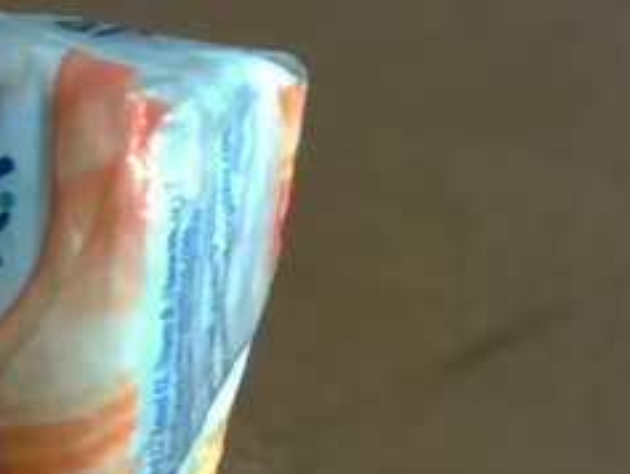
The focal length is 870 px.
camera to point 594,286 distance pls
1: 34 in
2: 21 in
3: 13 in
4: 8 in
4
what is distance between point 296,440 and point 594,286
1: 2 in
2: 3 in
2
Which is farther away in this picture, point 14,110 or point 514,171?
1: point 514,171
2: point 14,110
1
Using depth, how far is point 514,171 from point 14,110?
1: 16 in
2: 5 in
3: 8 in
4: 11 in
2
